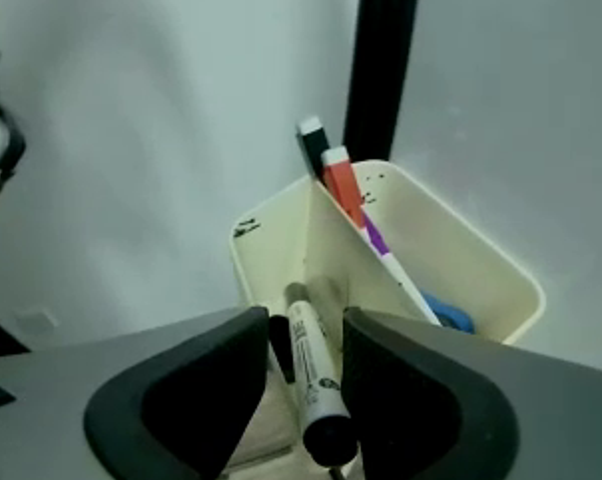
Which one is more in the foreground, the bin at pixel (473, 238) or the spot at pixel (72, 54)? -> The bin at pixel (473, 238)
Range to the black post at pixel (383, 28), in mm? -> About 130 millimeters
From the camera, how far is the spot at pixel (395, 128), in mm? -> About 160 millimeters
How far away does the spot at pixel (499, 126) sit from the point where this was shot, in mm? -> About 102 millimeters
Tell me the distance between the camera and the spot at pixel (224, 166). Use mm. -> About 622 millimeters
